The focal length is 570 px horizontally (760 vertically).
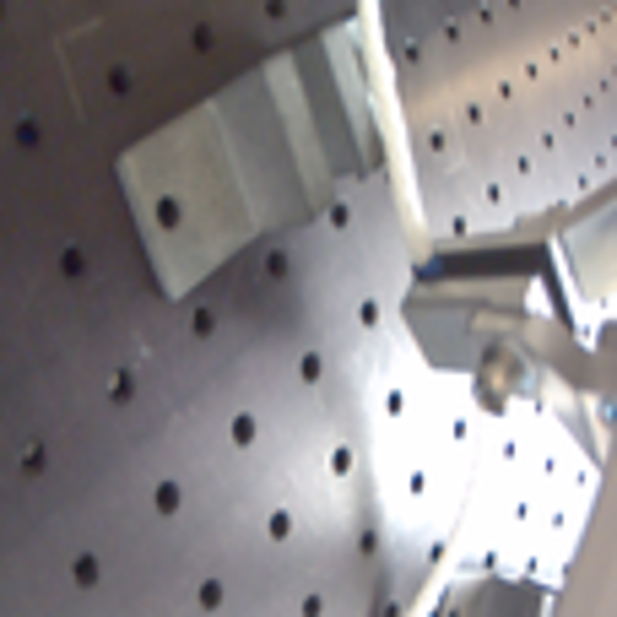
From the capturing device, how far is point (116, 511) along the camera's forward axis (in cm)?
12.6

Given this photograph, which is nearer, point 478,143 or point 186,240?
point 186,240

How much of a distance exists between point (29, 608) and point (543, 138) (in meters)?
0.233

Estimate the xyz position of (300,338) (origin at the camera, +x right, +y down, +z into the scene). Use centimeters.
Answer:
(-0.2, 0.6, 15.6)

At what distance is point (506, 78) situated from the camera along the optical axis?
21.2 cm

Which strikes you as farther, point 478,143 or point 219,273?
point 478,143

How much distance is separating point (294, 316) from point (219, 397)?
1.08 inches

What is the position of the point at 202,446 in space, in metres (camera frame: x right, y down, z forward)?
(-0.026, 0.026, 0.139)

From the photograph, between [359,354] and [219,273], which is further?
[359,354]

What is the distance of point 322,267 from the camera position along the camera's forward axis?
0.160 m

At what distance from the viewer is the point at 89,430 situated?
12.2cm

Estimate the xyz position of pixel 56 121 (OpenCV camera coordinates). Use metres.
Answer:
(-0.056, -0.031, 0.117)

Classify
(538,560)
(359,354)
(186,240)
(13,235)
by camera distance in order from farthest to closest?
(538,560)
(359,354)
(186,240)
(13,235)

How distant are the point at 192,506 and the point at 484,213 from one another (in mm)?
131

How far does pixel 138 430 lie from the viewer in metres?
0.129

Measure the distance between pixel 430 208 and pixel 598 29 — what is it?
162 millimetres

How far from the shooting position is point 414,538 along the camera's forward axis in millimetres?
183

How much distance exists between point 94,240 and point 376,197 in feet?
0.281

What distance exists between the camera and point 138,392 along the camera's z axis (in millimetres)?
129

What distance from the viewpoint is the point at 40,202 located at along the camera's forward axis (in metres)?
0.115

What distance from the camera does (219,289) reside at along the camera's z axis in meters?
0.142

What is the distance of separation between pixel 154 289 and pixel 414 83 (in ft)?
0.333

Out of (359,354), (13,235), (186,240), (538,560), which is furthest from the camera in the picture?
(538,560)
